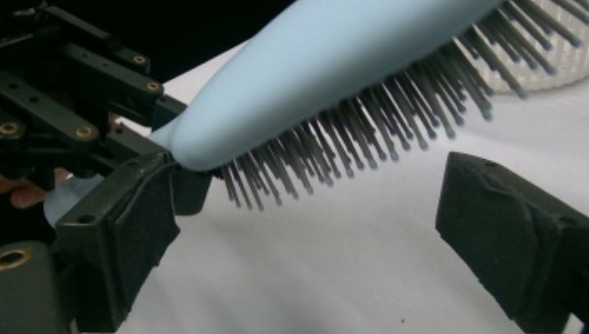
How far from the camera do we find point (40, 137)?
117 millimetres

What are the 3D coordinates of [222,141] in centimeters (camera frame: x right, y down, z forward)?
(-1.9, -0.7, 9.7)

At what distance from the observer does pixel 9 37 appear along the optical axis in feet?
0.448

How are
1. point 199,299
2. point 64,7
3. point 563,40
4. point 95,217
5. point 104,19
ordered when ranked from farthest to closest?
point 104,19, point 64,7, point 563,40, point 199,299, point 95,217

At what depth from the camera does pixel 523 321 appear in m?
0.075

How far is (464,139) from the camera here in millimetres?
231

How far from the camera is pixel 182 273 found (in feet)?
0.672

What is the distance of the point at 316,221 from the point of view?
210mm

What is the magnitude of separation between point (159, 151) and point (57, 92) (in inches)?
2.99

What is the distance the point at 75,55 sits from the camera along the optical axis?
0.503 feet

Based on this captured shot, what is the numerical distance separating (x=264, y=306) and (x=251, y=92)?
0.393ft

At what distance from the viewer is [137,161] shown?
88mm

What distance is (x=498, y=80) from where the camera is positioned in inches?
9.86

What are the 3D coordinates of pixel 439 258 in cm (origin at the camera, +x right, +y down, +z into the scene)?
(6.7, 4.2, 17.1)

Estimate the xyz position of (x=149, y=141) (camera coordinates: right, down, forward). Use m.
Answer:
(-0.053, -0.009, 0.129)

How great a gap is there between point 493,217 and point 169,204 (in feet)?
0.247

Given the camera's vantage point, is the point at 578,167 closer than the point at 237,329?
No

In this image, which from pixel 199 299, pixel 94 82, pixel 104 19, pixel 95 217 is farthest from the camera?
pixel 104 19

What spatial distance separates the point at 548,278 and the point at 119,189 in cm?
8.5

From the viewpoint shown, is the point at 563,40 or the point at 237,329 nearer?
the point at 237,329

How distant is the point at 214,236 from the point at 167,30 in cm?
102.7

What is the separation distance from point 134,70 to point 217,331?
12.9cm

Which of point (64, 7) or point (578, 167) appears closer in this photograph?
point (578, 167)
